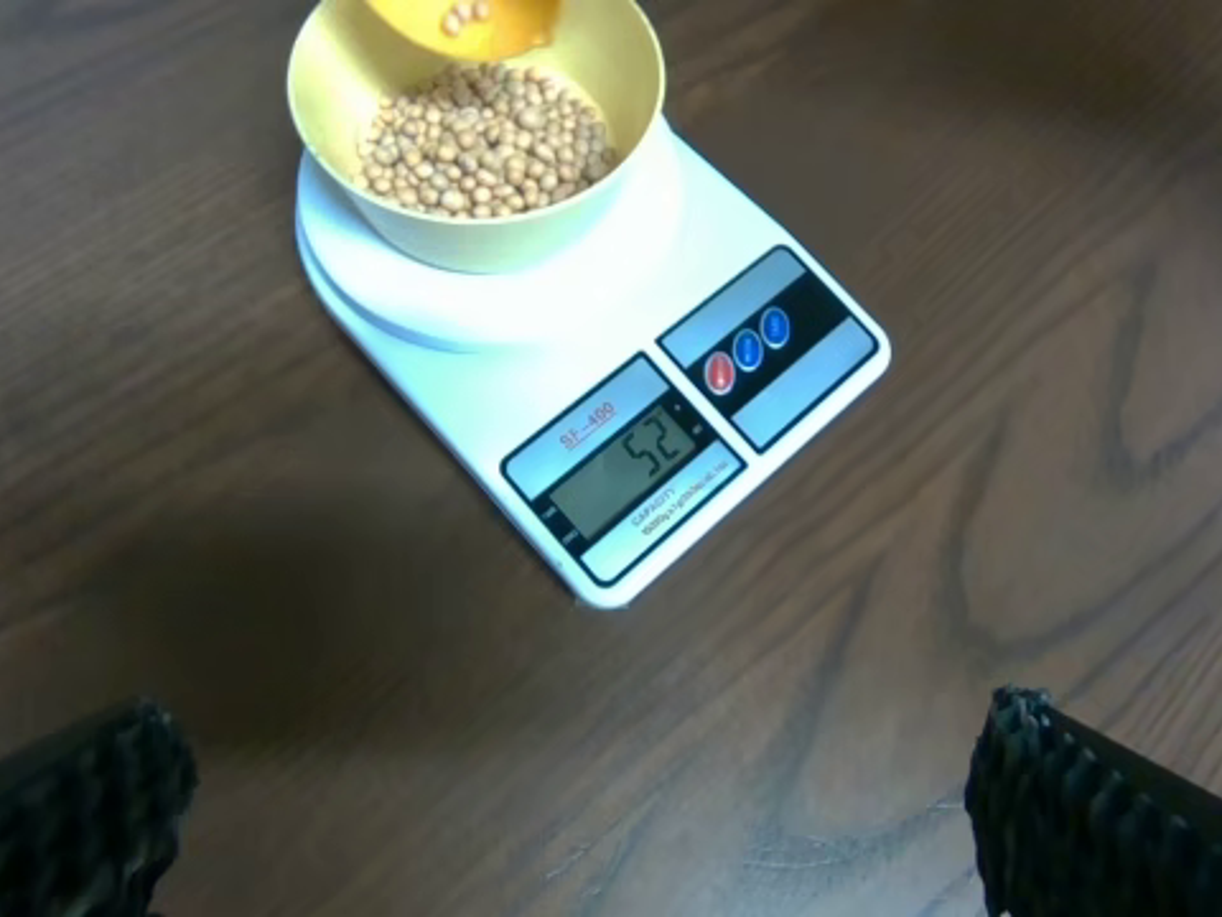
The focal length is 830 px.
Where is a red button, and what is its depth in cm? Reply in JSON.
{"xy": [719, 365], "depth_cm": 29.4}
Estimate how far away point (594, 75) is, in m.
0.295
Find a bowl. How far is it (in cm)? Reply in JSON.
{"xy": [357, 64], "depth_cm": 28.1}
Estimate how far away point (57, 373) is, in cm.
30.3
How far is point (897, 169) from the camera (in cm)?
35.8
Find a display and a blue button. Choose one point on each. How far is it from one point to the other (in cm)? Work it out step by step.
Display: pixel (645, 454), depth: about 28.1 cm
Blue button: pixel (775, 319), depth: about 30.2 cm
Offset across the image: about 6.9 cm
Depth offset = 30.2 - 28.1 = 2.1 cm
Total distance = sqrt(offset across the image^2 + depth offset^2) = sqrt(6.9^2 + 2.1^2) = 7.2 cm
